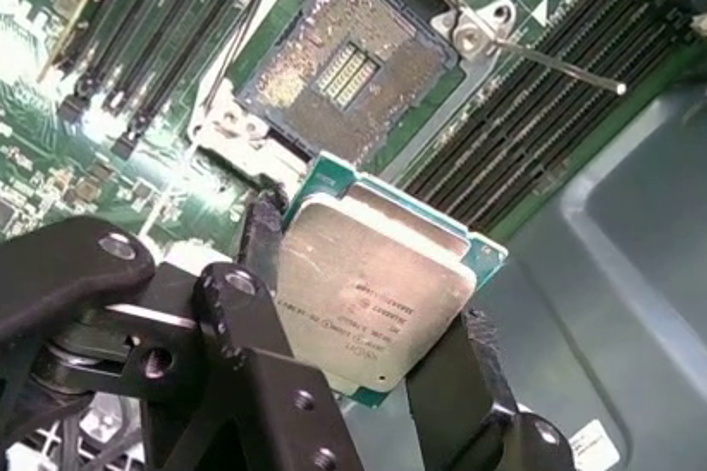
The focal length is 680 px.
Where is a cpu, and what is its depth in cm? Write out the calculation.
Pixel: (375, 274)
Edge pixels: (280, 242), (443, 331)
Size in pixels = sqrt((443 - 280)^2 + (331 - 242)^2) = 186 px
Physical size ≈ 4.2 cm
Distance = focal length * physical size / size in pixels = 680 * 4.2 / 186 = 15.4 cm
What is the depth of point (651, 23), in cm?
22.3
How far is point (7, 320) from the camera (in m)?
0.080
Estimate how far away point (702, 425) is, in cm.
16.1
